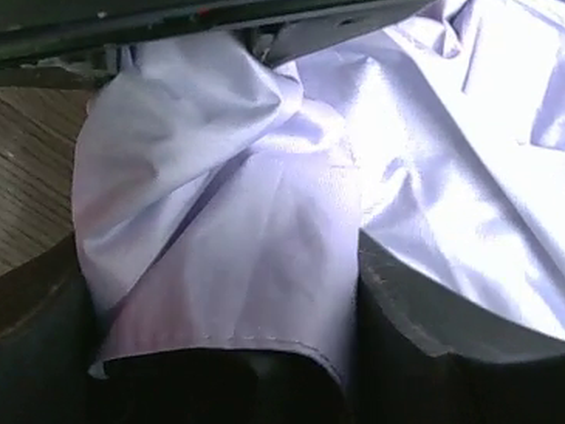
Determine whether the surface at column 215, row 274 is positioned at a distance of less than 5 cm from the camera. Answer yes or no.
No
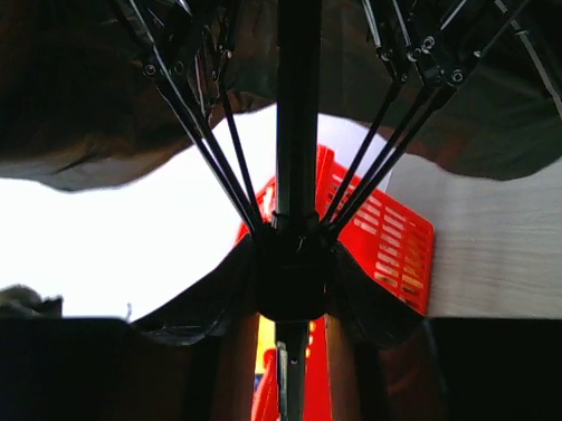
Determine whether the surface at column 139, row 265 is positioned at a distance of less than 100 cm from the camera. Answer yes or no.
Yes
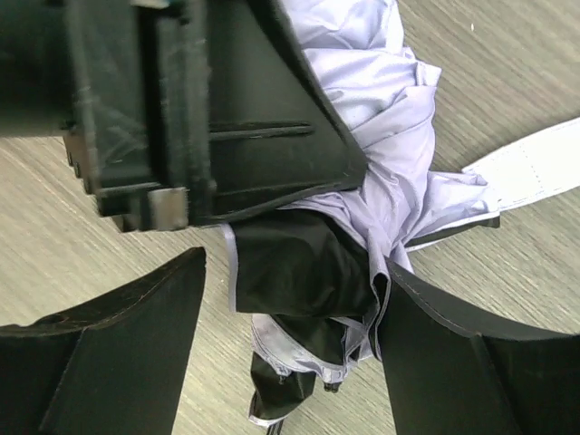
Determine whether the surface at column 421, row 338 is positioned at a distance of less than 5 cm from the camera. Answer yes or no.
No
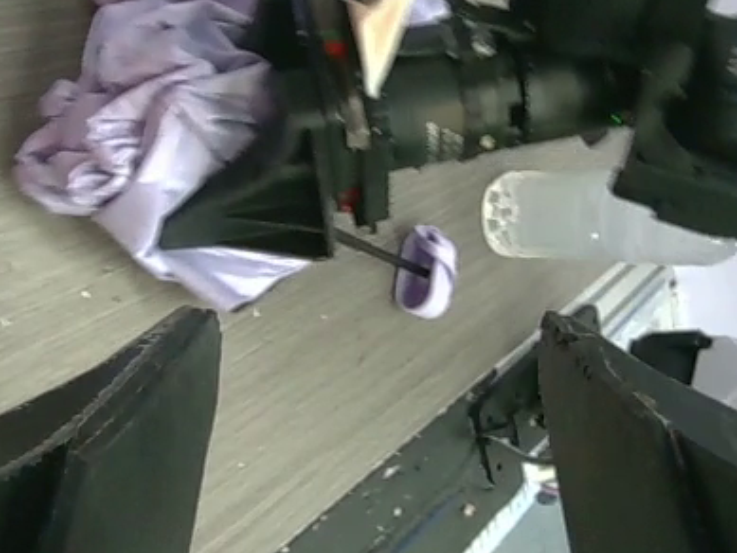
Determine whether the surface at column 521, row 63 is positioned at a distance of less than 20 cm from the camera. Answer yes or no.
No
